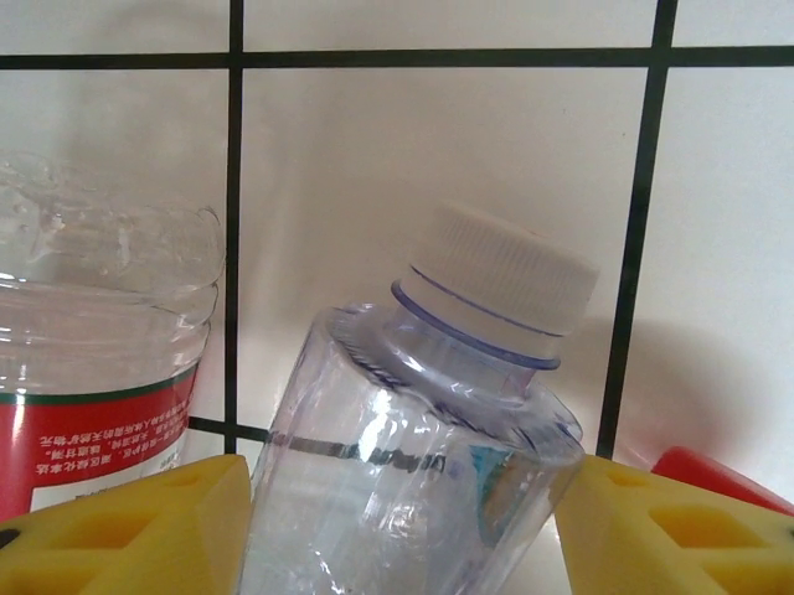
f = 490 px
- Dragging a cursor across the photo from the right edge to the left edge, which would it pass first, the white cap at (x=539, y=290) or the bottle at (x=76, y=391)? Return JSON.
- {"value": "the white cap"}
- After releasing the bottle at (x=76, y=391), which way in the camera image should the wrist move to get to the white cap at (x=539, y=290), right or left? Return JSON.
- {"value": "right"}
